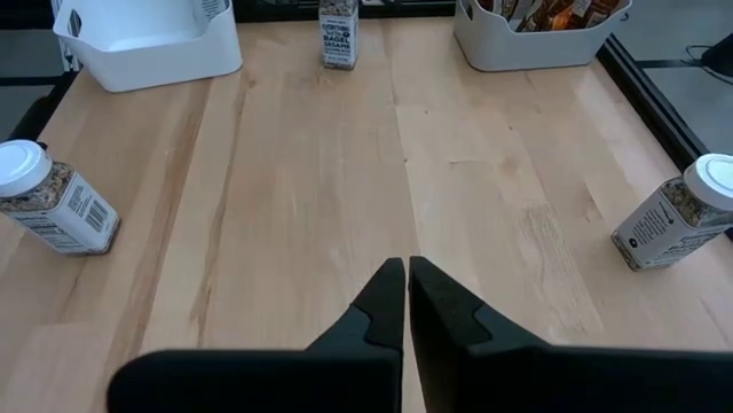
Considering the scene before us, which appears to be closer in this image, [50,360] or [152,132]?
[50,360]

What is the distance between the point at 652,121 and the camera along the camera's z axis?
438mm

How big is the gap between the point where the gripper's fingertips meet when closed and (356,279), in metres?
0.223

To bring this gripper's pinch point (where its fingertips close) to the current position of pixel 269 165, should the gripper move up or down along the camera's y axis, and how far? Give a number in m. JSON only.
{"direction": "up", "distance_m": 0.064}

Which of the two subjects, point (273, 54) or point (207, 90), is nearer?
point (207, 90)

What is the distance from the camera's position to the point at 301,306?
311 millimetres

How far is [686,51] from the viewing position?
2.051m

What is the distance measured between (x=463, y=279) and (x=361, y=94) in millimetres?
269

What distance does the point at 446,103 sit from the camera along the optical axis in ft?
1.524

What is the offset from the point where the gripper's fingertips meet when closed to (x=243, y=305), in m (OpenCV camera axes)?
(-0.116, 0.063, 0.201)

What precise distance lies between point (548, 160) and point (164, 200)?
41.1 centimetres

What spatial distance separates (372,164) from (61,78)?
0.437m

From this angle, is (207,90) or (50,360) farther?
(207,90)

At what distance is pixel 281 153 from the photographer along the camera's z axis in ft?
1.351

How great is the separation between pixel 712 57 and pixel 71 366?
9.237 feet

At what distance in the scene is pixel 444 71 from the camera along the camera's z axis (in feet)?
1.649

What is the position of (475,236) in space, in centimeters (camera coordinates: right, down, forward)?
(10.2, 2.7, 35.3)

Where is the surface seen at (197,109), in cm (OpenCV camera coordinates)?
(-21.0, -12.1, 45.2)

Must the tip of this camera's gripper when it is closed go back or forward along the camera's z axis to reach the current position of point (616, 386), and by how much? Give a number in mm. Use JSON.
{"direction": "back", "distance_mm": 74}

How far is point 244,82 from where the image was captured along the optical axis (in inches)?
19.03

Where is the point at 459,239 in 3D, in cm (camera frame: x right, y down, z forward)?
(8.6, 2.9, 35.1)

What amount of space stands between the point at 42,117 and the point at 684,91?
8.086ft

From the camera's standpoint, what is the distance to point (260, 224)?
357mm

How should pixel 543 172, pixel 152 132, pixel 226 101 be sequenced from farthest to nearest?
pixel 226 101 > pixel 152 132 > pixel 543 172

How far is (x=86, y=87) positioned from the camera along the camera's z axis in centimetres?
47.4

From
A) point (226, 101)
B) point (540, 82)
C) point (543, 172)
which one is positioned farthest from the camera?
point (540, 82)

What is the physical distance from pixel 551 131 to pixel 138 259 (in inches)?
18.09
